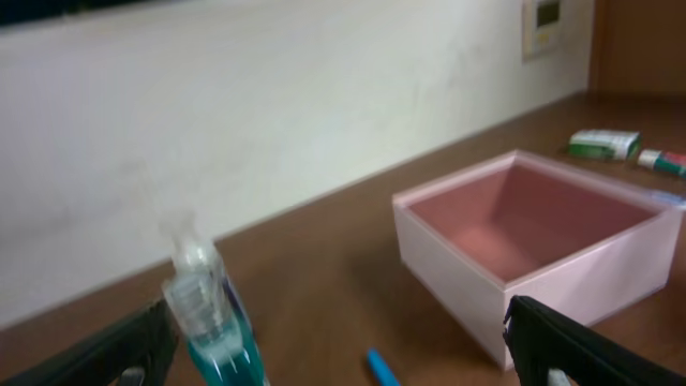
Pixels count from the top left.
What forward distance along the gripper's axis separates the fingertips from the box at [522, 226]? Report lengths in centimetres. The box at [522, 226]: 33.2cm.
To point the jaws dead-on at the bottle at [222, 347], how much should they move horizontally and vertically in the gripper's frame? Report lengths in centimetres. The gripper should go 7.3cm left and 10.4cm down.
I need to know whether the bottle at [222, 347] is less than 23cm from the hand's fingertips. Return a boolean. true
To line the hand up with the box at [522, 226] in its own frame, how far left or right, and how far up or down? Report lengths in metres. Move 0.241m right and 0.175m down.
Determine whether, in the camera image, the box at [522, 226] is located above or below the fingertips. In the camera image, the box at [522, 226] is above the fingertips.
